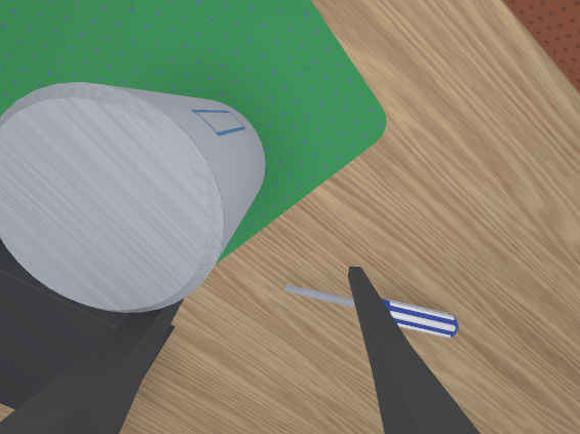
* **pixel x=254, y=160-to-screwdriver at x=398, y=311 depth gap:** 0.058 m
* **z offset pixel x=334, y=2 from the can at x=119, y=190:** 0.076 m
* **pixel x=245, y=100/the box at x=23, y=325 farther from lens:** the box at x=23, y=325
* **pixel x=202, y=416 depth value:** 0.270 m
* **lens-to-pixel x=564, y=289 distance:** 0.212 m
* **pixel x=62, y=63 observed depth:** 0.180 m
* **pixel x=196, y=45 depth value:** 0.173 m
